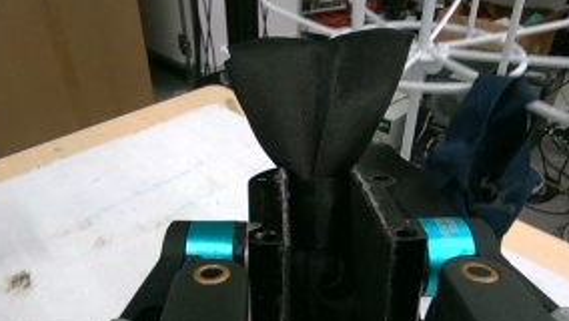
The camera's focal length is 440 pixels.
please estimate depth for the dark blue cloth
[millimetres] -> 195 millimeters
